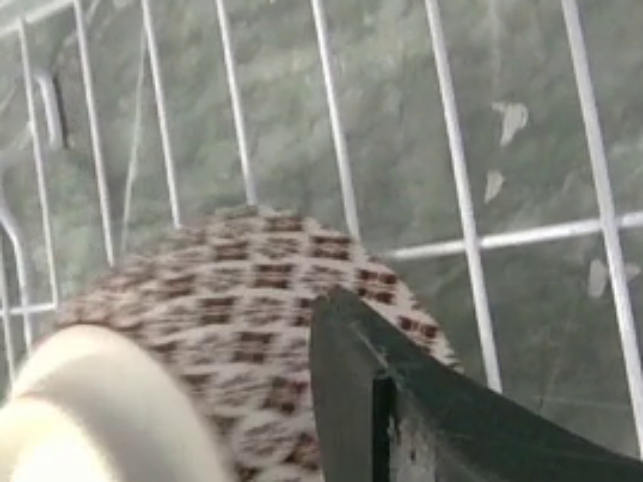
Say the depth of the spot at pixel (424, 153). I need it in inches.
9.5

Say the depth of the spot at pixel (39, 192). I need it in inches.
13.3

Say the depth of the spot at pixel (354, 256). I need it in inches.
7.7

Say the depth of the spot at pixel (299, 94). I need it in inches.
10.3

Say the depth of the spot at pixel (417, 134). I need it in inches.
9.5

Say the depth of the spot at pixel (512, 394). I need it in inches.
9.2

